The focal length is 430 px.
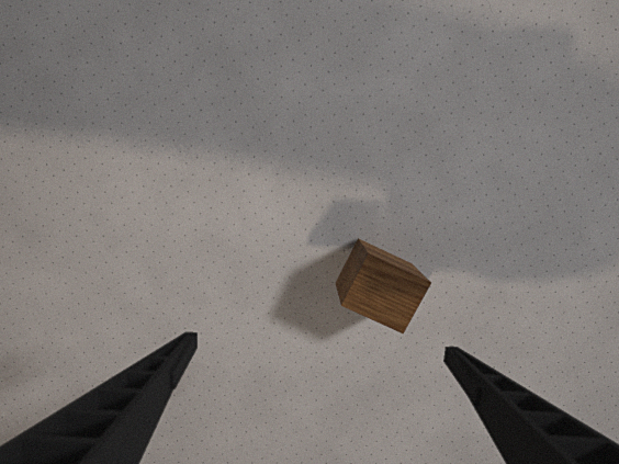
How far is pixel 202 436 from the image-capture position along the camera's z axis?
1.010ft

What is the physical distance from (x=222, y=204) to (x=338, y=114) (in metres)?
0.094

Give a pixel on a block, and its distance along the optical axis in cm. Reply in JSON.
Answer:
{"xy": [381, 286], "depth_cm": 24.4}

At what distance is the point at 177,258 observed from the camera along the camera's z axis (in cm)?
28.4

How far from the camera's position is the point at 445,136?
0.274 meters

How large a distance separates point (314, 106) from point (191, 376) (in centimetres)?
20.3

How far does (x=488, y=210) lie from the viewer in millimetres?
283

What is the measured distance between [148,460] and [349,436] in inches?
5.90

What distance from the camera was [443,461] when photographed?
31.5 centimetres

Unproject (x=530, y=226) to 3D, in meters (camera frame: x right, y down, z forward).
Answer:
(0.144, -0.004, 0.285)

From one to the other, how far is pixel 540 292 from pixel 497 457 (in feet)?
0.418

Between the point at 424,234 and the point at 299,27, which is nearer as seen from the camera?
the point at 299,27

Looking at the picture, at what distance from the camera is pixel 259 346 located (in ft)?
0.972

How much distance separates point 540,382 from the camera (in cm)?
30.5

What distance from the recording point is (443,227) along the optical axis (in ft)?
0.932

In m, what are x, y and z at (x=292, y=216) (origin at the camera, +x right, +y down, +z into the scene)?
(-0.011, -0.010, 0.281)
